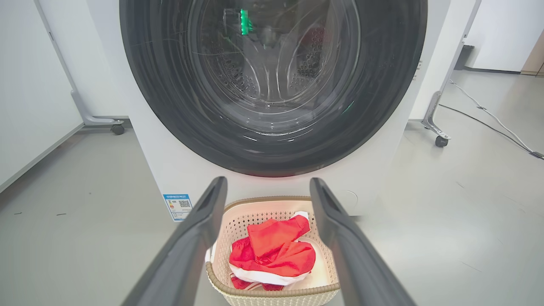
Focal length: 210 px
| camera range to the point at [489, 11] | 220.2 centimeters |
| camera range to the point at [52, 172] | 83.4 centimeters |
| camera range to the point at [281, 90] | 43.0 centimeters |
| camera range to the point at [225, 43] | 37.8 centimeters |
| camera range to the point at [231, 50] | 38.7 centimeters |
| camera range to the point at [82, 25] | 83.9 centimeters |
